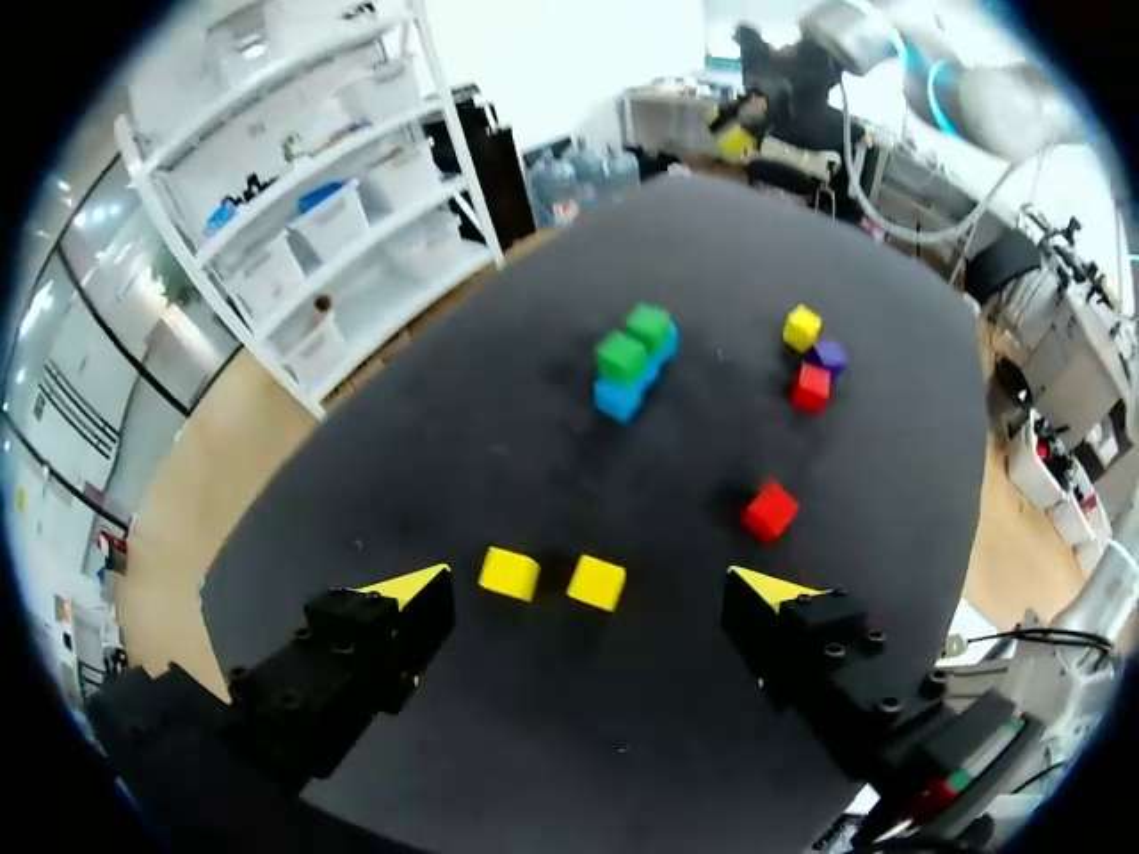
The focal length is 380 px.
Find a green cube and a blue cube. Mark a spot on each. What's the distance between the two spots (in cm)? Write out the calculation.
Green cube: pixel (623, 356), depth: about 29.6 cm
Blue cube: pixel (614, 399), depth: about 31.5 cm
Offset across the image: about 3.3 cm
Depth offset = 31.5 - 29.6 = 1.9 cm
Distance = sqrt(offset across the image^2 + depth offset^2) = sqrt(3.3^2 + 1.9^2) = 3.8 cm
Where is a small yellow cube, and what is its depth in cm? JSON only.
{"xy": [801, 330], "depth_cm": 33.3}
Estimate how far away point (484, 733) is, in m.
0.204
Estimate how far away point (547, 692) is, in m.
0.222
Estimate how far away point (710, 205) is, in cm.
54.7
